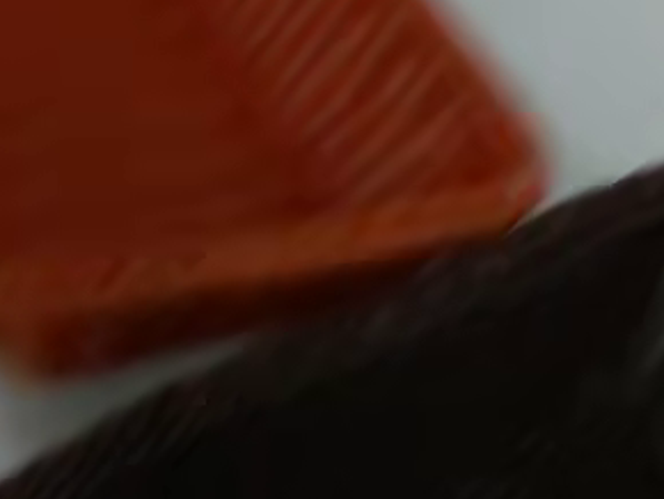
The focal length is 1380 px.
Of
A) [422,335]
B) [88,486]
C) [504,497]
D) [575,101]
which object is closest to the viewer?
[88,486]

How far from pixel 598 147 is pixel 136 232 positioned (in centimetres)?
19.5

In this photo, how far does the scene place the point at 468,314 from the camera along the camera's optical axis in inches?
14.58

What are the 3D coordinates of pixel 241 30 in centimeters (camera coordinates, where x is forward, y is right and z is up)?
(52.1, -3.4, 8.3)

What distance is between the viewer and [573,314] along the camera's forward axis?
1.366 ft

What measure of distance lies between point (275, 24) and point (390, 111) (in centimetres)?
6.8

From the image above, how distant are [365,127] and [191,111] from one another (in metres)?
0.070

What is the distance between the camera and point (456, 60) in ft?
1.461

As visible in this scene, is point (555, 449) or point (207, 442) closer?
point (207, 442)

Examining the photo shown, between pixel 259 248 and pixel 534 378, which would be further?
pixel 534 378

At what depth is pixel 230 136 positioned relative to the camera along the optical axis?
500 millimetres

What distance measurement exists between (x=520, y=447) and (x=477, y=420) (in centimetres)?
2.8

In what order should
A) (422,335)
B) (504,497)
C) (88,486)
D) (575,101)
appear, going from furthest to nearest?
(575,101), (504,497), (422,335), (88,486)

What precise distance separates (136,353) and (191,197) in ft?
0.268

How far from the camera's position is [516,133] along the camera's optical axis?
428 mm

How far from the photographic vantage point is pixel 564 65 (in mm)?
578

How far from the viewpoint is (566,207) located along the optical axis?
0.401 m

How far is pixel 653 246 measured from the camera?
42.1 cm

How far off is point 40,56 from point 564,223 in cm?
21.2

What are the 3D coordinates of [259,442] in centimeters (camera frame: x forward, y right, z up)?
(34.1, -1.8, -4.8)

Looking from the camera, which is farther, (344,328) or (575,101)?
(575,101)

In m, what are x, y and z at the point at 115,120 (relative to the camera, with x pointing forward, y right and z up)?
(0.491, -0.077, 0.046)

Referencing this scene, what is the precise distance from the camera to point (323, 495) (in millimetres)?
386
